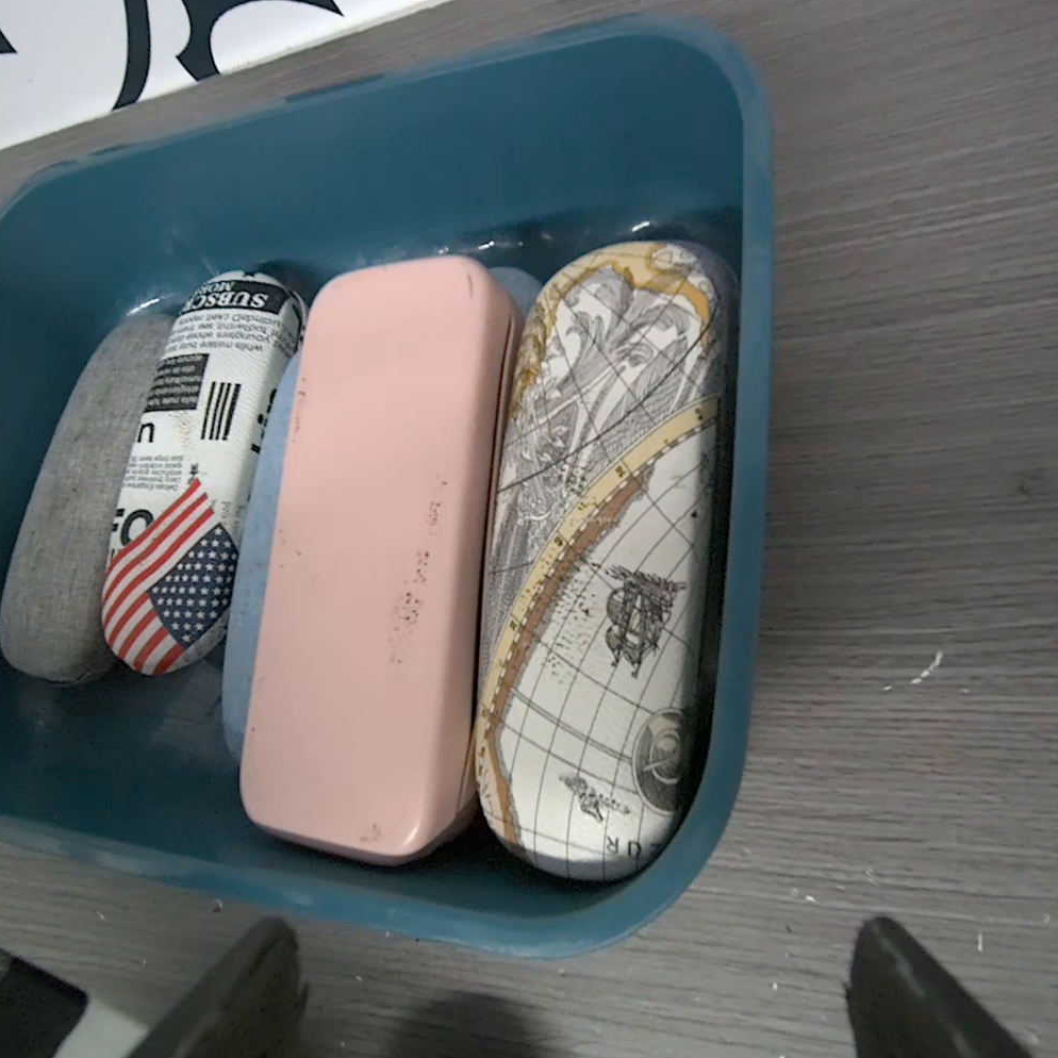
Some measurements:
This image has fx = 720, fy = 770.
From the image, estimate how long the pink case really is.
Roughly 16.2 centimeters.
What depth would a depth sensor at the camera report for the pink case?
Roughly 19.6 centimeters.
